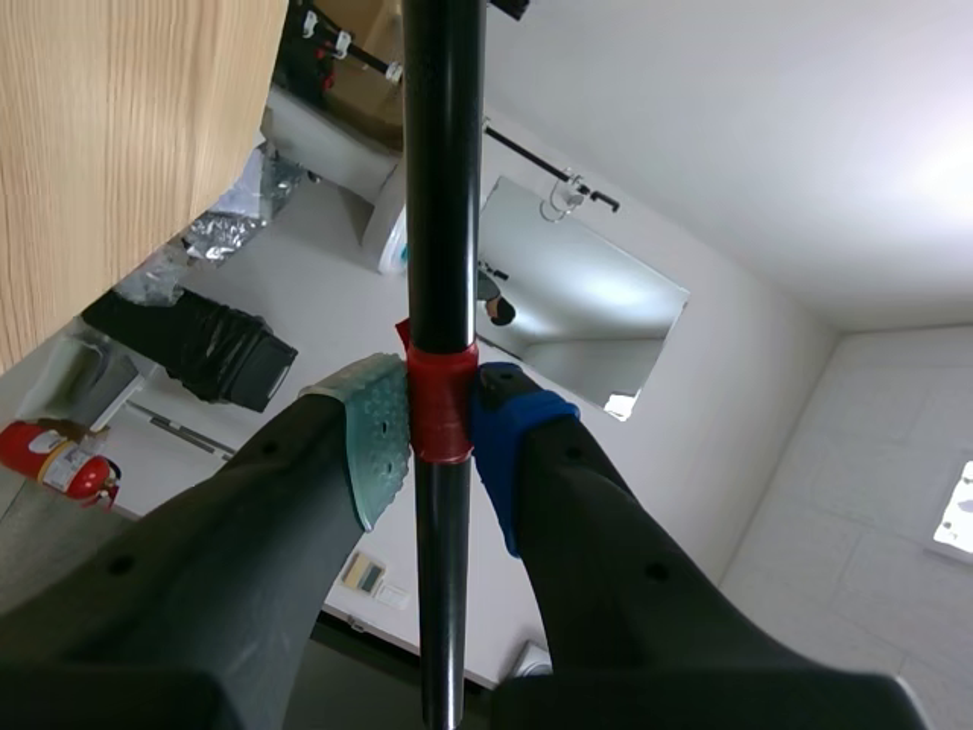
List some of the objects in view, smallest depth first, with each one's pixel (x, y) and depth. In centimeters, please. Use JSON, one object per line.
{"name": "red fire extinguisher", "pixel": [38, 452], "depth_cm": 174.8}
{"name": "clear plastic bag", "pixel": [268, 180], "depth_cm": 178.9}
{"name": "cardboard box", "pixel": [361, 95], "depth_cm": 200.1}
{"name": "rectangular mirror", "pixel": [593, 320], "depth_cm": 250.0}

